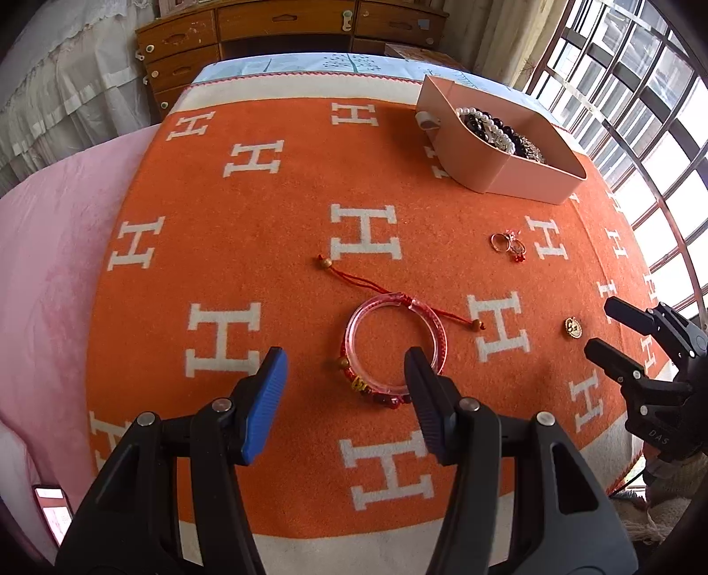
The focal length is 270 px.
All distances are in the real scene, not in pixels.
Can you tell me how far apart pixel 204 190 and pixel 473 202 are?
0.215m

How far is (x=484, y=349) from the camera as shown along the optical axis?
150 millimetres

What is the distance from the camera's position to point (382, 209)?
0.614 ft

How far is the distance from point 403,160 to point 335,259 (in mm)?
115

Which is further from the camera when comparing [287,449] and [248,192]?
[248,192]

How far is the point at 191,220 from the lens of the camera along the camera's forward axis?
169 mm

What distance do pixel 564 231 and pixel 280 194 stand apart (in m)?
0.268

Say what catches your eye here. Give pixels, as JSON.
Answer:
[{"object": "red bracelet", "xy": [394, 349]}]

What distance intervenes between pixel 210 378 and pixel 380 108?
288mm

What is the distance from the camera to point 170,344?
13.3cm

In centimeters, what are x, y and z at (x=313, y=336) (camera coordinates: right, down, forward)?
(-1.8, 3.2, 14.5)

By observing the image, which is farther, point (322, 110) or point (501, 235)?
point (322, 110)

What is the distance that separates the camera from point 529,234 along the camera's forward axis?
19.6 cm

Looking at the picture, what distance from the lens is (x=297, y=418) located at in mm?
126

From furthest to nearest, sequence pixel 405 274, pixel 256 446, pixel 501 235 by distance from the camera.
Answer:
pixel 501 235 > pixel 405 274 > pixel 256 446

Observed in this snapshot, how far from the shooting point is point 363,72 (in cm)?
29.8

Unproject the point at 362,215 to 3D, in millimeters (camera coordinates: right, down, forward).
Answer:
(11, -42, 182)

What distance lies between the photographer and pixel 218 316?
144 mm
